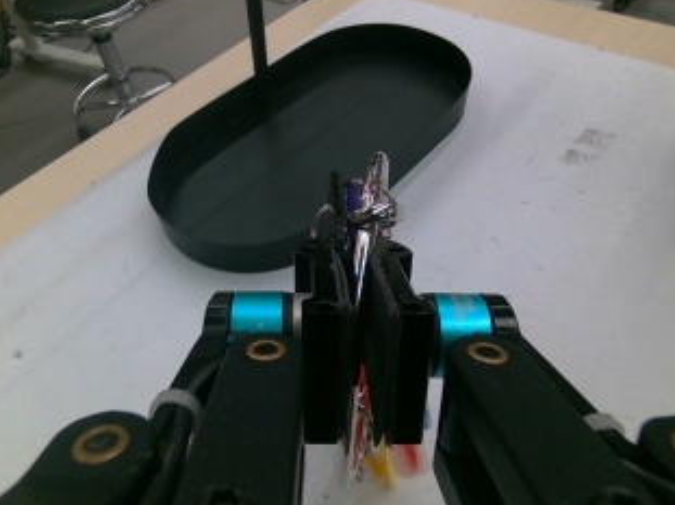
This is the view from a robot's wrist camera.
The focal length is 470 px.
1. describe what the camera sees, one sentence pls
A black gripper with blue-banded joints is pinching a shiny, mostly silver item over a white-covered table, with a black oval tray behind it and part of a wheeled stool on the floor at the top left.
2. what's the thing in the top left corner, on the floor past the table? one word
Stool
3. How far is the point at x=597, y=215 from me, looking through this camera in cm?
32.9
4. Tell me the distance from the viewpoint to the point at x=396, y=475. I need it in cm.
22.8
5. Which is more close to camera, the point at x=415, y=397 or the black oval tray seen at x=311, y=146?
point at x=415, y=397
